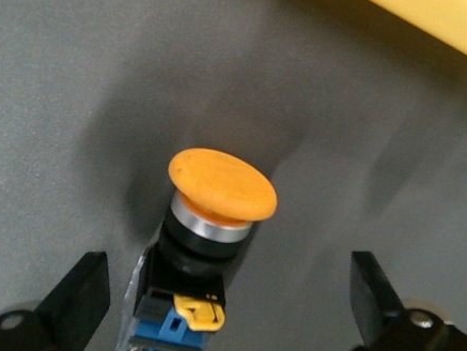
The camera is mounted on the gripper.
the yellow-capped button at (222,187) width across:
37 millimetres
camera depth of the yellow-capped button at (222,187):
132 millimetres
